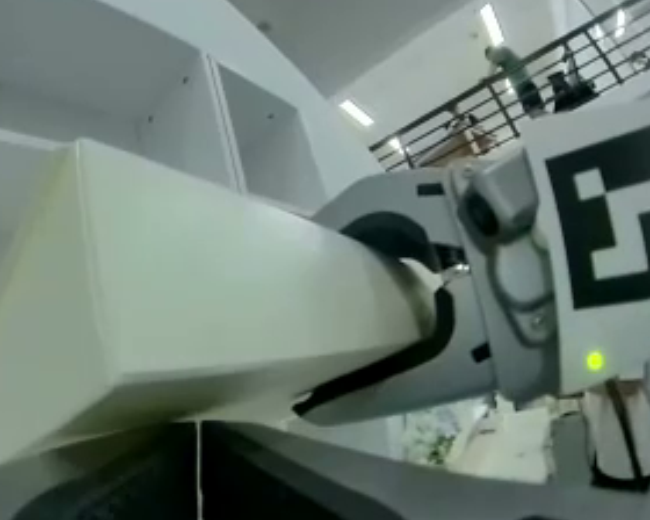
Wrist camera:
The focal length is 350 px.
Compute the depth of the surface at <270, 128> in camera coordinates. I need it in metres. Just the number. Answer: 0.827
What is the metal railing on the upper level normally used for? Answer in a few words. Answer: Stopping people from falling
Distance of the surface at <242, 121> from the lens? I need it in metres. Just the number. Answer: 0.771
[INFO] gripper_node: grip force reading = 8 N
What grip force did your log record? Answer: The log recorded a grip force of 8 N.
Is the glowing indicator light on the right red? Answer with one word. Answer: No
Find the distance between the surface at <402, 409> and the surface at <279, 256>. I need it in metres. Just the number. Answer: 0.100
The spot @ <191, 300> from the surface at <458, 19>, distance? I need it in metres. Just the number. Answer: 6.263
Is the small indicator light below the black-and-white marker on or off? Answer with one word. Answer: On
